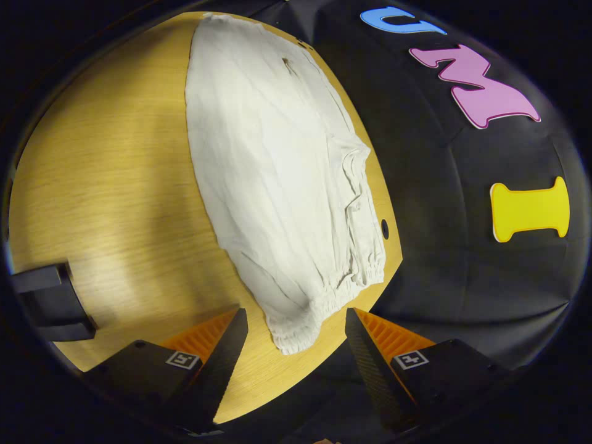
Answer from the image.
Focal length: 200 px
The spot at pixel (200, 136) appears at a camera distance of 14.1cm.
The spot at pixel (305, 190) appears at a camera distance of 22.5cm.
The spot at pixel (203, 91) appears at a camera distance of 14.5cm.
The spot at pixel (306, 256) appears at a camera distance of 19.5cm.
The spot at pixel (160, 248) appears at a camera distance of 11.0cm.
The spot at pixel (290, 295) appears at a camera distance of 16.8cm.
